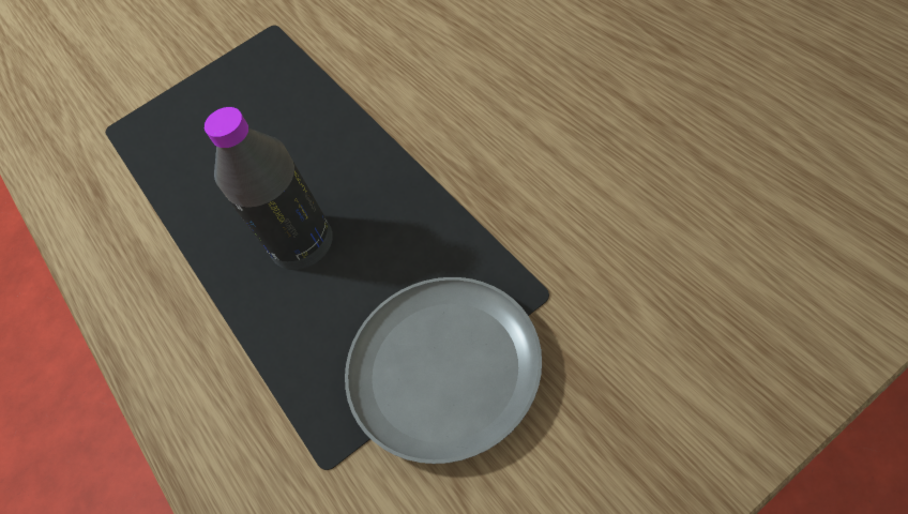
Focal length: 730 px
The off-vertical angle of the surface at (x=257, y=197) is 0 deg.
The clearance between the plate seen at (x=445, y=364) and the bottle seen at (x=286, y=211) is 4 inches.
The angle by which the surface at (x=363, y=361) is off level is 24 deg.
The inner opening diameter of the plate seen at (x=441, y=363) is 6 inches.
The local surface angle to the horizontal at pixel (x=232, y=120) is 1 deg.
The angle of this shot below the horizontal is 56 deg.
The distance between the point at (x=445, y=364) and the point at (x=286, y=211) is 7 inches.
